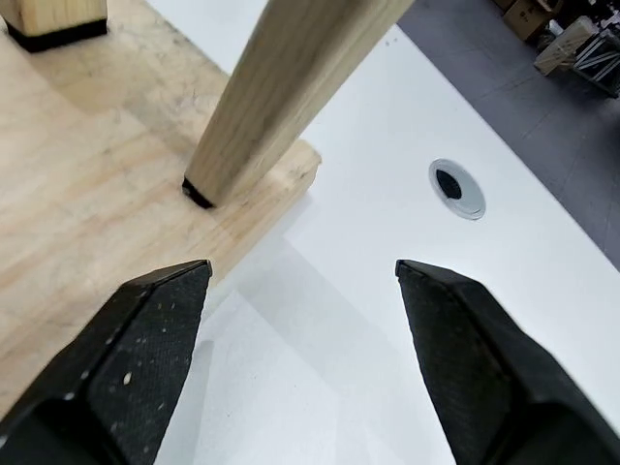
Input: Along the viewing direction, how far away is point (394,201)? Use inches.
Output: 9.3in
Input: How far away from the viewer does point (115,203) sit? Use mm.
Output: 124mm
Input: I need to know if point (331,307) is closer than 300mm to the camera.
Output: Yes
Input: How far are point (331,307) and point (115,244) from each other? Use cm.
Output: 10.9cm
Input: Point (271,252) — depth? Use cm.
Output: 16.9cm
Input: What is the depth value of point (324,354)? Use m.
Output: 0.154m
